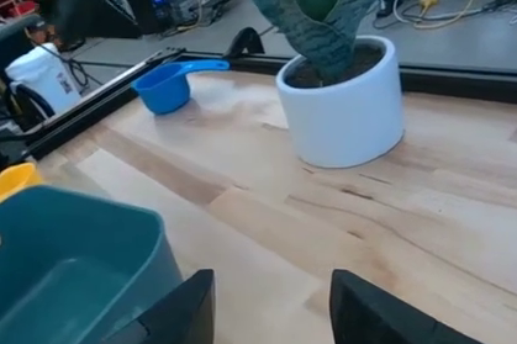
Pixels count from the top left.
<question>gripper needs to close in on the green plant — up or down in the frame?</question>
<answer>Up</answer>
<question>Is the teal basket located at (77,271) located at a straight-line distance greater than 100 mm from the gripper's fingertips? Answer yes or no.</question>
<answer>Yes</answer>
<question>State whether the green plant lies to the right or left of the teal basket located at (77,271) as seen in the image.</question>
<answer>Right</answer>
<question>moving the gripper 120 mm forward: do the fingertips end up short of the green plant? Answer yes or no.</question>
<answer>Yes</answer>
